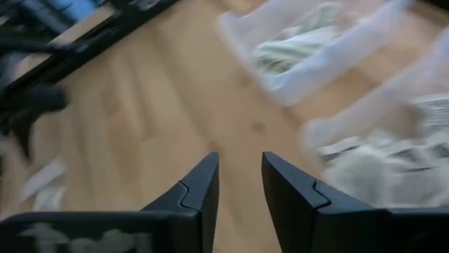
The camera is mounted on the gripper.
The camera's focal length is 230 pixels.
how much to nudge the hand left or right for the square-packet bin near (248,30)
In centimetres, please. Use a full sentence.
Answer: The lateral move that lines the hand up with the square-packet bin near (248,30) is 2.6 centimetres right.
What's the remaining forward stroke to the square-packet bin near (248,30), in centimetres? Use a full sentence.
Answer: Projected onto the approach axis, the distance from the fingertips to the square-packet bin near (248,30) comes to 26.4 centimetres.
